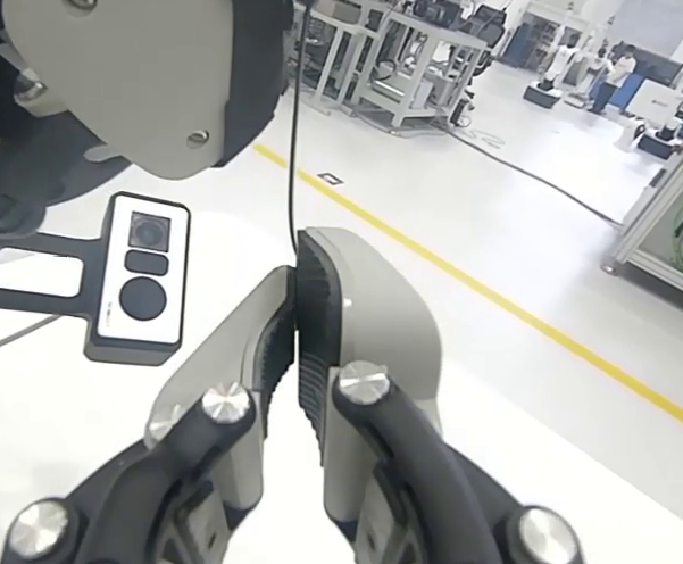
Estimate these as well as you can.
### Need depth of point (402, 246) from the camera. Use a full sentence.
Measured from the camera, point (402, 246) is 2.444 m away.

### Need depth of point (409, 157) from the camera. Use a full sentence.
Measured from the camera, point (409, 157) is 3.652 m away.

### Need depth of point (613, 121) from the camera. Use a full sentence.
Measured from the camera, point (613, 121) is 6.571 m away.

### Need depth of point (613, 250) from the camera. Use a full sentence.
Measured from the camera, point (613, 250) is 3.140 m away.

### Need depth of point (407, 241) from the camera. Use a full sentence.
Measured from the camera, point (407, 241) is 2.497 m away.

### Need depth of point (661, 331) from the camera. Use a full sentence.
Measured from the camera, point (661, 331) is 2.678 m away.

